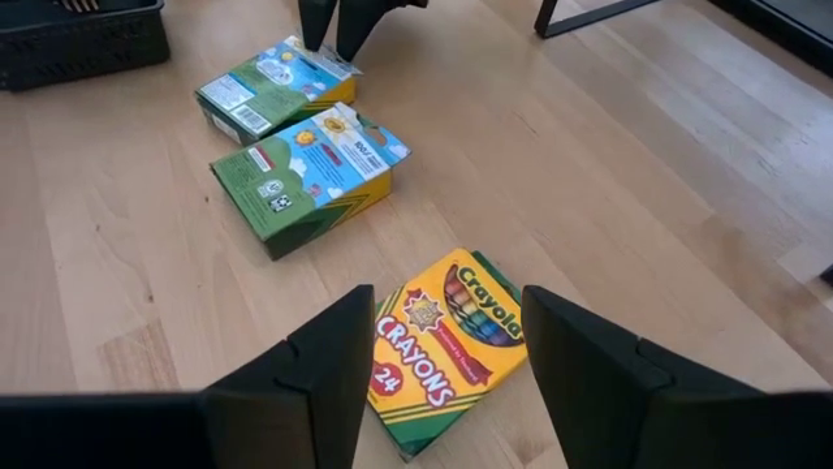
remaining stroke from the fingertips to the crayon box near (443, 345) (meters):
0.096
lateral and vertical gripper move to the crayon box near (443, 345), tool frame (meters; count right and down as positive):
(0.005, 0.081)
